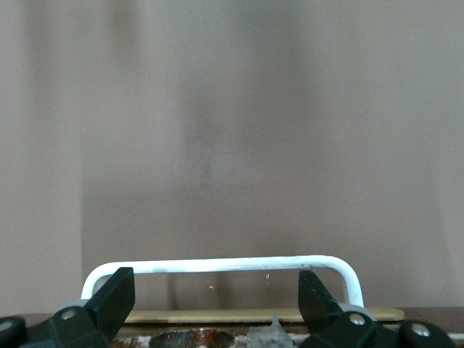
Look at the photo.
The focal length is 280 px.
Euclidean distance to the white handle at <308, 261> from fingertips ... 67 millimeters
